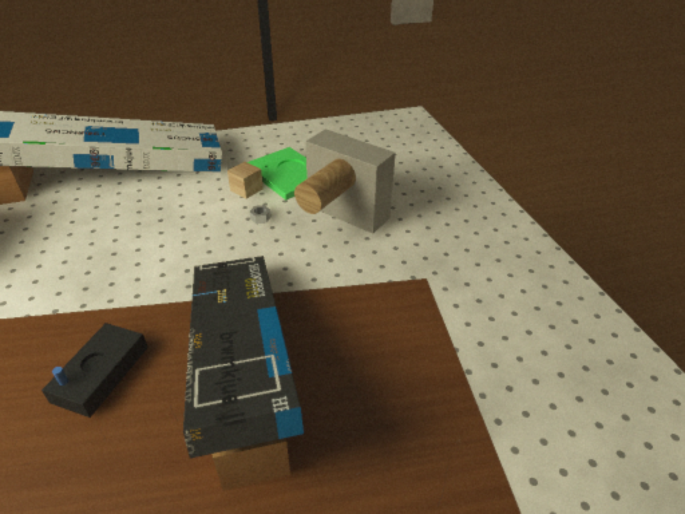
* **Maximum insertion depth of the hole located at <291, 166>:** 0.003 meters
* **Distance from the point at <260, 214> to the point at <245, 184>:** 0.051 meters
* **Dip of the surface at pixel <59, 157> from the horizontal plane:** 90°
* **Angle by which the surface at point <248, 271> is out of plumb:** 74°
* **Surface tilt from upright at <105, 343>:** 90°
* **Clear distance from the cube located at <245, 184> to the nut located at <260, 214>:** 0.032 meters
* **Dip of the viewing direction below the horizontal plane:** 40°
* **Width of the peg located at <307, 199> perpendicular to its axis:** 0.031 meters
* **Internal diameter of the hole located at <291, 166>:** 0.033 meters
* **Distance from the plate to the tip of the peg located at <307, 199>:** 0.057 meters
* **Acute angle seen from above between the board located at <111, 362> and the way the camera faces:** 19°
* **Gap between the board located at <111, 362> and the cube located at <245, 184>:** 0.218 meters
